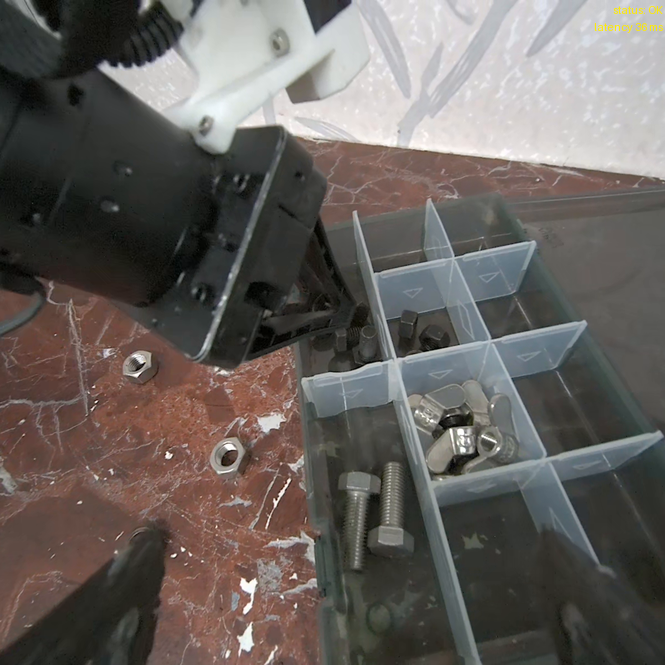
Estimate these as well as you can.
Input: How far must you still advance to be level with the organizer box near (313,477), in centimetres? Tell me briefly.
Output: About 9.7cm along the axis.
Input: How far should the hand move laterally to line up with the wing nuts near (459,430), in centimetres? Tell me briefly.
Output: 7.5cm to the right, approximately.
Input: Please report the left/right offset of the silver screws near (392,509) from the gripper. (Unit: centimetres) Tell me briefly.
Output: Approximately 3.1cm to the right.
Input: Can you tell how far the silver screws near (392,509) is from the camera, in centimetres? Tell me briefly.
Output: Around 22.7cm.
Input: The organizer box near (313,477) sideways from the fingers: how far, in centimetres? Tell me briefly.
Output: 1.6cm to the left or so.
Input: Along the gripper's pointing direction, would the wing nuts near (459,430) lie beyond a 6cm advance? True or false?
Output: True.
